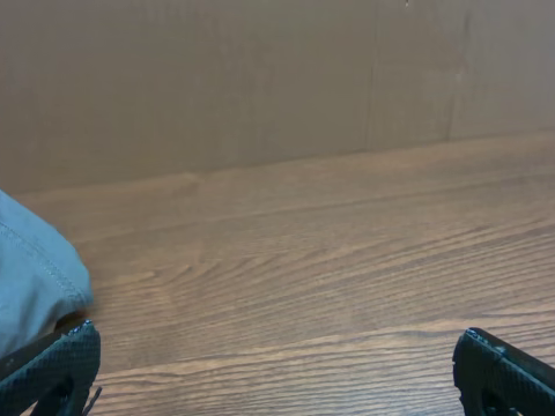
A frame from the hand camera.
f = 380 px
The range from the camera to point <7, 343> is 273 millimeters.
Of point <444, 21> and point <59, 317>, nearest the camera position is point <59, 317>.
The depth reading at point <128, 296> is 365 millimeters.
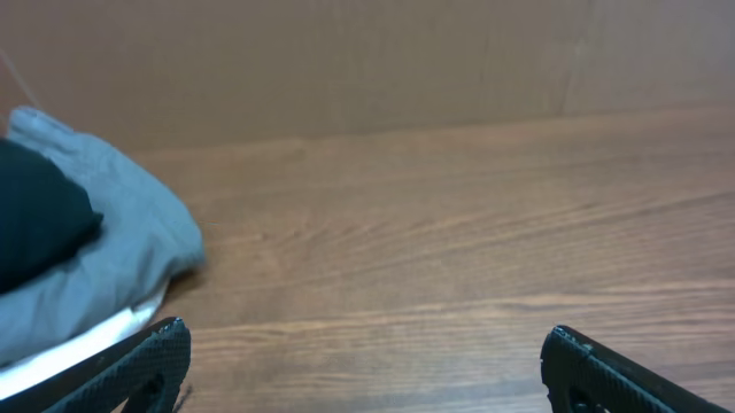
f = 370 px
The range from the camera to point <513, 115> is 621 millimeters.
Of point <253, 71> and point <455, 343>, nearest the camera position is point <455, 343>.
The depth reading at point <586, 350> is 78 millimeters.
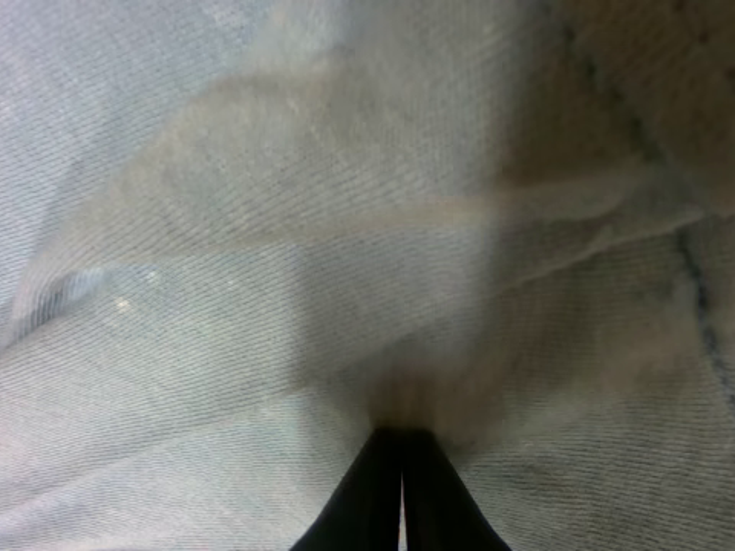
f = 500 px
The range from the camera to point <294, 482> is 102 millimeters.
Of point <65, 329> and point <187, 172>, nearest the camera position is point <187, 172>.
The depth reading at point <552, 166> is 66 millimeters.
